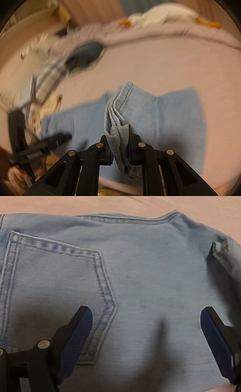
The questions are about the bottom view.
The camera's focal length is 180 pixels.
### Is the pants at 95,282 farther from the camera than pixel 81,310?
Yes

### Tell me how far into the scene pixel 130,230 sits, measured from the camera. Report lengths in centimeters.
18.3

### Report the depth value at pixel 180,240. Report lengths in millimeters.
202

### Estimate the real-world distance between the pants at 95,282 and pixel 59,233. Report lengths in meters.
0.056

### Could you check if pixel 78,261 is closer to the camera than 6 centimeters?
No

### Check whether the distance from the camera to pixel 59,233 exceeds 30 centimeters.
No

